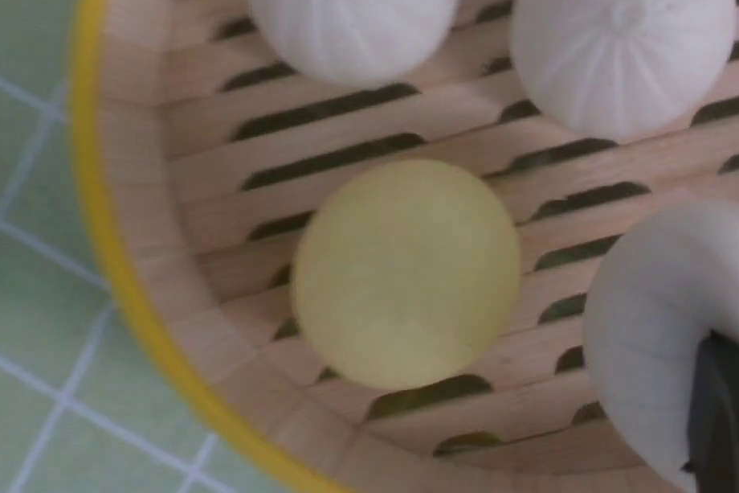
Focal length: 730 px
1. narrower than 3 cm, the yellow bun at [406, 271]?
No.
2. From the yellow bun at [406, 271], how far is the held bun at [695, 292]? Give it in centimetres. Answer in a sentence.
The distance is about 7.3 cm.
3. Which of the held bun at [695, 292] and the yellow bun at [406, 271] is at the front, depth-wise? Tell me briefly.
The held bun.
